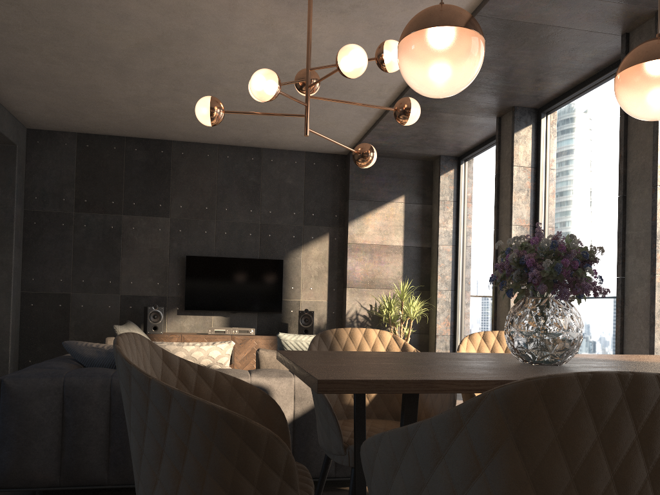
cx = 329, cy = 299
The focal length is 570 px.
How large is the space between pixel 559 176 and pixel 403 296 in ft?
7.88

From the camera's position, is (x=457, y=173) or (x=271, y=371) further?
(x=457, y=173)

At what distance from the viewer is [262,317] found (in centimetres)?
764

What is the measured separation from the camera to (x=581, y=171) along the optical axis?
16.8 feet

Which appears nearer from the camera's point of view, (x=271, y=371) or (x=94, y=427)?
(x=94, y=427)

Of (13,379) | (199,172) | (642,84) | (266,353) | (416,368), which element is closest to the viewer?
(416,368)

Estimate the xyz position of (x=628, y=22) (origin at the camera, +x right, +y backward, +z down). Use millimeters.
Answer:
(2127, -4053, -1971)

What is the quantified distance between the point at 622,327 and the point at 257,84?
10.1 ft

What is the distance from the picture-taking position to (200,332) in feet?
24.5

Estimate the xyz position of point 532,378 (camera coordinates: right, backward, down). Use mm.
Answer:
(276, -778, 107)

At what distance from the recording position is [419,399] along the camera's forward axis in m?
2.25

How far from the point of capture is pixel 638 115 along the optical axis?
68.2 inches

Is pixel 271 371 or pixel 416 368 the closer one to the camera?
pixel 416 368

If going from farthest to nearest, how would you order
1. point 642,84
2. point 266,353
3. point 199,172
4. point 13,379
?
point 199,172 → point 266,353 → point 13,379 → point 642,84

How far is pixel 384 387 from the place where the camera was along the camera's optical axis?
117 centimetres

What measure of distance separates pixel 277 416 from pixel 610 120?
4.35 meters

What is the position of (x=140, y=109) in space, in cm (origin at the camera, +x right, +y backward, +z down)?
(-210, -630, -210)

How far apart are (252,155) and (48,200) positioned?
263 centimetres

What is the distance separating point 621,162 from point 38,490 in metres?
4.27

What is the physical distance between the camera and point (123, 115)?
21.3ft

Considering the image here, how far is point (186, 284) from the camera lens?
24.2 feet

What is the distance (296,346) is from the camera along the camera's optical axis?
122 inches

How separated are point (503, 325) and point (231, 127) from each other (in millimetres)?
3890
